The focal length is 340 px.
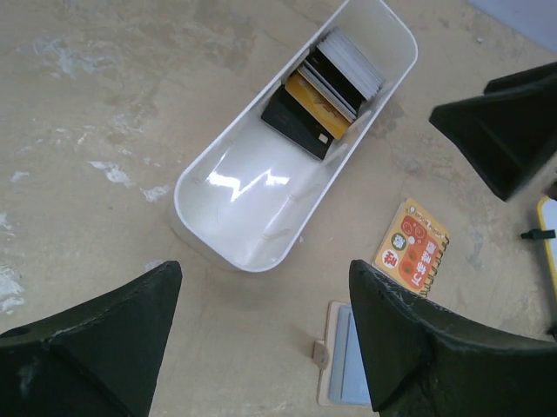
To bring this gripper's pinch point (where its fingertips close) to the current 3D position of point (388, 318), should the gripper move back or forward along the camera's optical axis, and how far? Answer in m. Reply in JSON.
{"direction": "back", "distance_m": 0.050}

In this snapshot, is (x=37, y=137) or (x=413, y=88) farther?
(x=413, y=88)

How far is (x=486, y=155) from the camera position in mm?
207

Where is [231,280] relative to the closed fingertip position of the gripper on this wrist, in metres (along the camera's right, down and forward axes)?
(-0.042, 0.042, 0.182)

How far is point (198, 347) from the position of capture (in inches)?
12.07

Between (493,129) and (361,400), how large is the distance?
0.974 ft

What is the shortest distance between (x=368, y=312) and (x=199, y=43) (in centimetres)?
35.4

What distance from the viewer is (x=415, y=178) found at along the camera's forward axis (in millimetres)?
455

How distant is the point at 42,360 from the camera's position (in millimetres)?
61

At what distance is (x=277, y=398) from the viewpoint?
0.326 meters

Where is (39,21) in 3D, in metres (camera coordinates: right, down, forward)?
(-0.223, -0.175, 0.307)

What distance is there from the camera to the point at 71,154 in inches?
11.67

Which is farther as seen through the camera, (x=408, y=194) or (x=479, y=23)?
(x=479, y=23)

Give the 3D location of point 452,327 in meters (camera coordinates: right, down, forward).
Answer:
(0.040, 0.028, 0.079)

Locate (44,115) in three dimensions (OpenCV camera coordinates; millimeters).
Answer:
(-209, -84, 294)

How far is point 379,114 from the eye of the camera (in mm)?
452

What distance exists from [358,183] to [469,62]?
0.335 metres

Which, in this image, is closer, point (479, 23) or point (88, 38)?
point (88, 38)

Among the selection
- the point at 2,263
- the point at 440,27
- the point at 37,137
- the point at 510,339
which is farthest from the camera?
the point at 440,27

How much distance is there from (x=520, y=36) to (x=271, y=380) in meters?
0.747

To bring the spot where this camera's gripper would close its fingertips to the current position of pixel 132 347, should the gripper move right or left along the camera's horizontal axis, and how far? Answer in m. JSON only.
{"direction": "left", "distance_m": 0.036}

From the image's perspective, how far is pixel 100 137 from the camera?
0.309 m

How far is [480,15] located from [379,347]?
70.7 cm

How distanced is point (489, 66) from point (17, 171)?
2.243 feet

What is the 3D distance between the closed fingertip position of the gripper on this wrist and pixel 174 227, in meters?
0.191

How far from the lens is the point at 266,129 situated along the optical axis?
0.377 meters

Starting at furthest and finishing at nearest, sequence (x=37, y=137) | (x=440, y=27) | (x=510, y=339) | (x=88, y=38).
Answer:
1. (x=440, y=27)
2. (x=88, y=38)
3. (x=37, y=137)
4. (x=510, y=339)
